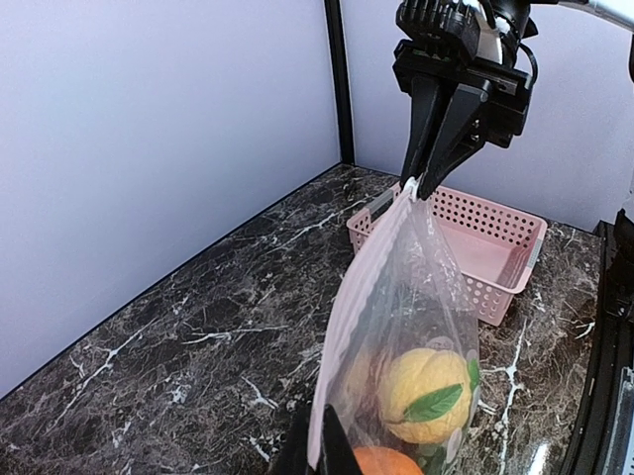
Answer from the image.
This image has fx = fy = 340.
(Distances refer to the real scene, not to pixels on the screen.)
I'm wondering how far the point at [244, 462] is from the point at [144, 71]. No need to be exact. Write numbers in words. Answer: six hundred seventeen millimetres
Which is at a greater distance from the camera, the point at [244, 462] or the point at [70, 167]? Answer: the point at [70, 167]
What distance is the point at [547, 446] from the camera at? No need to be exact. Write numbers in words. Answer: two hundred seventy-five millimetres
Report the depth value at the point at [438, 182]. No need to be exact. Write numbers in words. Answer: two hundred sixteen millimetres
how far the point at [412, 389] from the point at [70, 167]
No need to be exact. Write numbers in words. Answer: five hundred sixty-eight millimetres
How far does the point at [144, 71] lie from the point of view of this shot? No need to be exact. Write numbers in words. Answer: five hundred millimetres
how far the point at [547, 446] from the point at [559, 314]
No need to be exact. Write numbers in words. Answer: two hundred twenty-four millimetres
Need to know the nearer one: the point at [412, 389] or the point at [559, 314]. Answer: the point at [412, 389]
